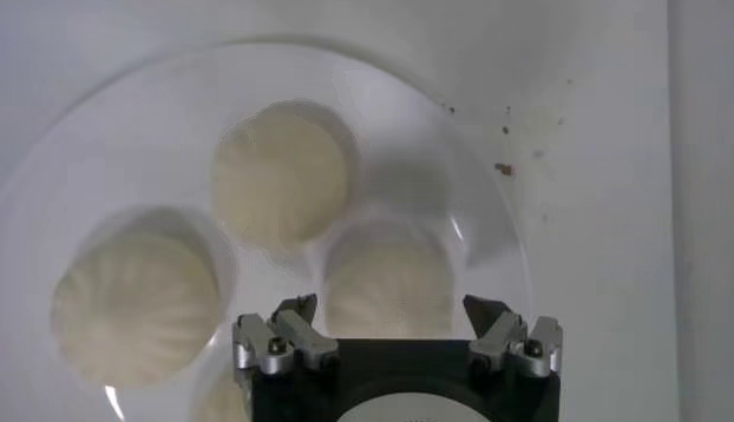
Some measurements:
How much farther off is the surface at <650, 41> than the baozi at <387, 288> in cm? -> Close to 6.2 cm.
What distance separates the surface at <89, 198> from the camera in cm? -> The depth is 21.8 cm.
Compute the depth of the surface at <92, 188> in camera coordinates. Answer in cm. -> Approximately 21.8 cm.
which of the surface at <149, 120> and the surface at <373, 389> does the camera see from farther away -> the surface at <149, 120>
is the camera less than 46 cm away from the surface at <541, 142>
Yes or no? -> Yes.
Could you estimate how far the surface at <37, 53> is from the camera in cm? -> Looks like 23.4 cm.
Please compute the straight-line distance between the baozi at <387, 288> and the surface at <92, 188>. Answer in cm. -> Best guess: 18.2 cm.
